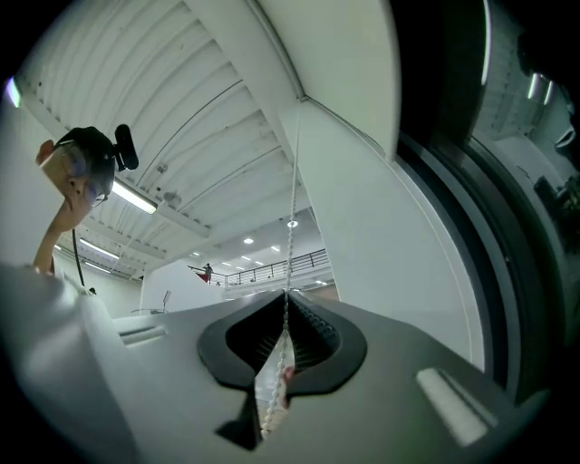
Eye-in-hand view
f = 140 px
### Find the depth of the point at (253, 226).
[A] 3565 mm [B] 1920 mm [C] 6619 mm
B

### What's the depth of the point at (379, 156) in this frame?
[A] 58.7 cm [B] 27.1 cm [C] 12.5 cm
B

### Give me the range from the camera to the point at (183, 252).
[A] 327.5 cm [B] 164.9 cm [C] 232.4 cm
C

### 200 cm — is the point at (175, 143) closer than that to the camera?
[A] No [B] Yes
B

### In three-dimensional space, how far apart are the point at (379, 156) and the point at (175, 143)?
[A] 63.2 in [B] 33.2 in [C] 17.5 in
A

